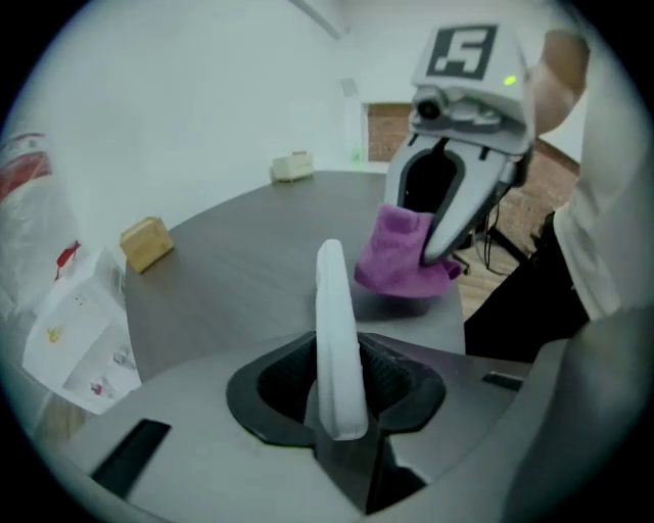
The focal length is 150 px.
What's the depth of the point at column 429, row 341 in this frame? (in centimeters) 11.5
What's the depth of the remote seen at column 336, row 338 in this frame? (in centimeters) 8.2
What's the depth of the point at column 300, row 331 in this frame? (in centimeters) 13.5
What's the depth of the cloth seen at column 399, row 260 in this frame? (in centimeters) 10.1
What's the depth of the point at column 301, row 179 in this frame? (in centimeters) 78.0
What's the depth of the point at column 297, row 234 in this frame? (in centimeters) 28.2
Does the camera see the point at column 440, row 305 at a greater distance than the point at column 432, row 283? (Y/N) Y
